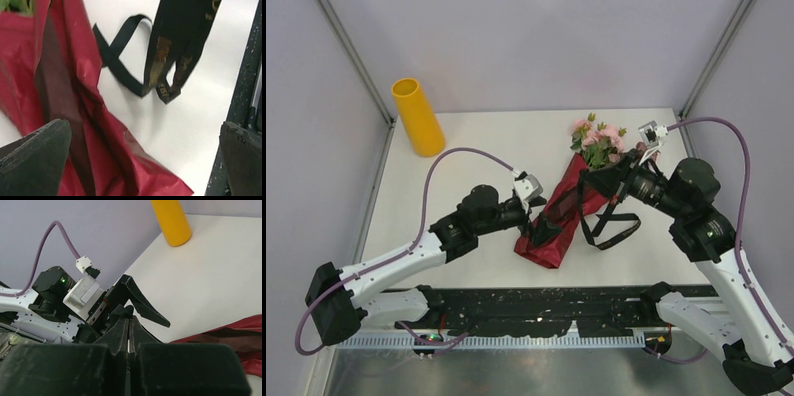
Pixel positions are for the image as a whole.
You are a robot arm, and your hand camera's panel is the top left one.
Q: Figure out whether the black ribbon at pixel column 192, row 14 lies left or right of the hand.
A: right
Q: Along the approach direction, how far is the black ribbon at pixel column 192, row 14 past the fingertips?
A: 4.9 in
